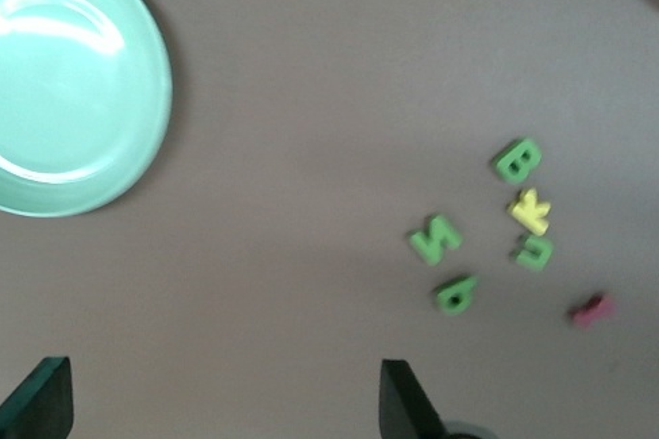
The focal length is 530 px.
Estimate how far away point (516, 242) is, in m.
0.42
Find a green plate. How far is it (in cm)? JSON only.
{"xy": [30, 66], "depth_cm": 39.3}
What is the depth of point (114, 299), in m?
0.44
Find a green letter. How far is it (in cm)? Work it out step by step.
Pixel: (440, 235)
Edges: (419, 253), (451, 226)
Apparent size = sqrt((451 - 419)**2 + (253 - 226)**2) = 42 px
True size ~ 3.3 cm
Depth = focal length * true size / apparent size = 530 * 3.3 / 42 = 41.6 cm
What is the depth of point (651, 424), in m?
0.46
